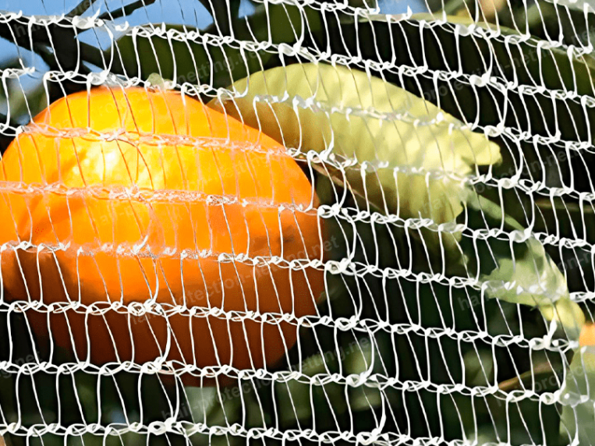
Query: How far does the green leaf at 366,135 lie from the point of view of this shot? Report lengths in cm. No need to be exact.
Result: About 31 cm.
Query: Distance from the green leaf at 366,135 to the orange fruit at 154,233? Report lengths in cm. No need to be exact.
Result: About 6 cm.
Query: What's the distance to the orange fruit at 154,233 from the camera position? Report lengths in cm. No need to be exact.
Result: About 29 cm.
